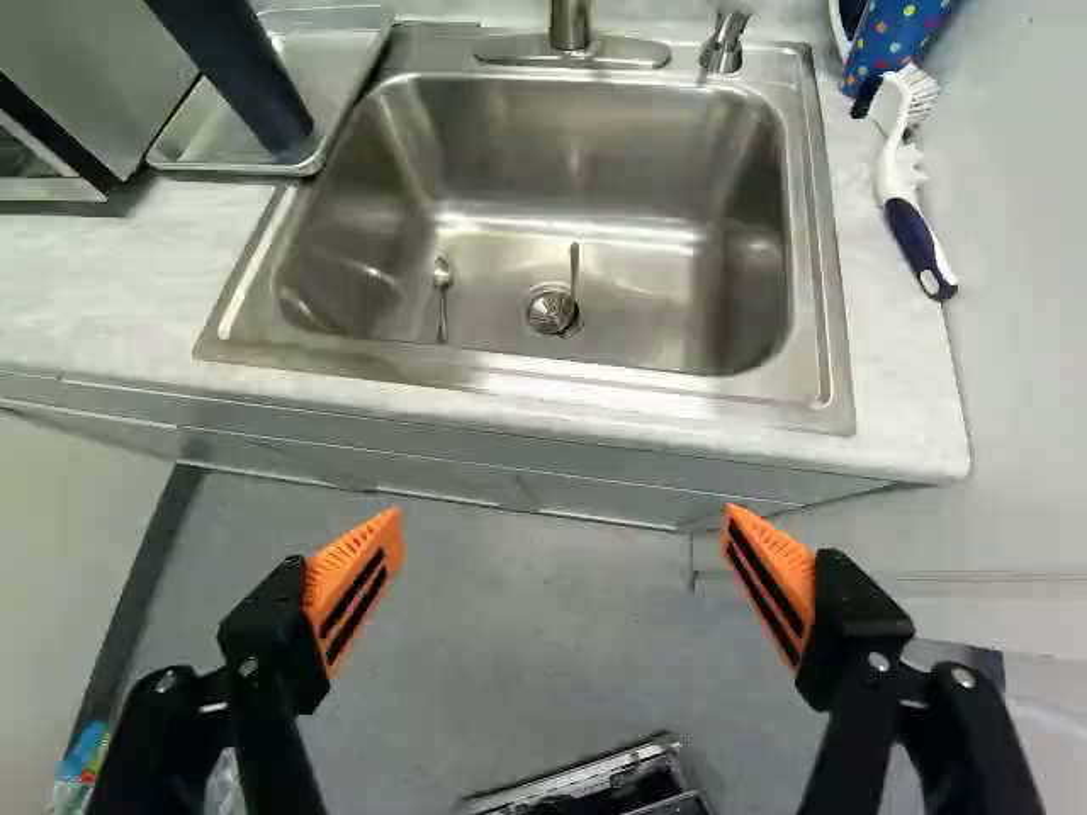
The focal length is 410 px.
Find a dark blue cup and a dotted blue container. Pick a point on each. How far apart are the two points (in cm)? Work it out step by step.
Dark blue cup: at (238, 78), depth ≈ 42.2 cm
Dotted blue container: at (914, 33), depth ≈ 40.4 cm
Gap across the image ≈ 72.0 cm
Depth gap = 42.2 − 40.4 = 1.8 cm
Straight-line distance = √(gap across the image² + depth gap²) = √(72.0² + 1.8²) = 72.0 cm
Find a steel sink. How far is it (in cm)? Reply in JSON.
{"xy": [653, 281], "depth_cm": 66.9}
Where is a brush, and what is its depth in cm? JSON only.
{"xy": [904, 179], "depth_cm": 42.0}
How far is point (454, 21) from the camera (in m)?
0.575
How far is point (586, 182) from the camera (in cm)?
64.4
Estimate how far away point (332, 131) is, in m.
0.477
